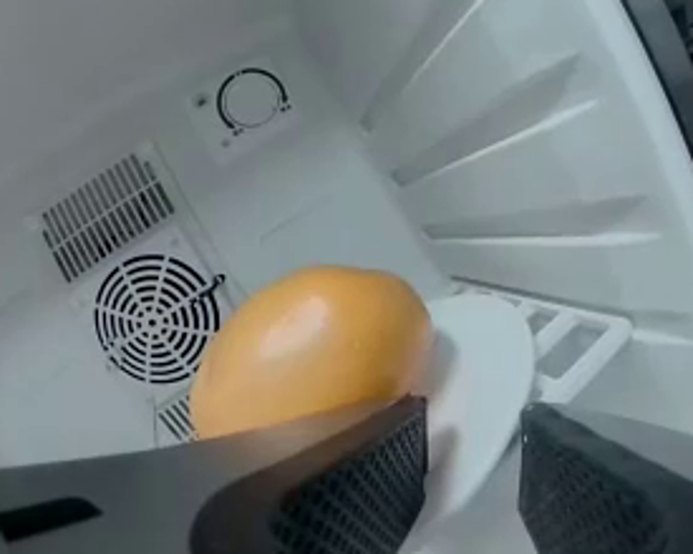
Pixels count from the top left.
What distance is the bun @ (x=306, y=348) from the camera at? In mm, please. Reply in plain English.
It's roughly 125 mm from the lens.
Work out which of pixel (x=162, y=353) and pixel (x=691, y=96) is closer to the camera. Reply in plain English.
Pixel (x=691, y=96) is closer to the camera.
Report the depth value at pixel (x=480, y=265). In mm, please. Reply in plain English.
204 mm from the camera.
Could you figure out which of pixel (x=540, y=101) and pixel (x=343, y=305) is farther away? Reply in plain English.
I'd go with pixel (x=343, y=305).
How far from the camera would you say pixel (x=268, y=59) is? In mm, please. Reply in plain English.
Close to 239 mm.
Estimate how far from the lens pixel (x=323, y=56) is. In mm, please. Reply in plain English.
Looks like 221 mm.
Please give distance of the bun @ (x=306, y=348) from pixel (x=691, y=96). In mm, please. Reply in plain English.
They're about 133 mm apart.
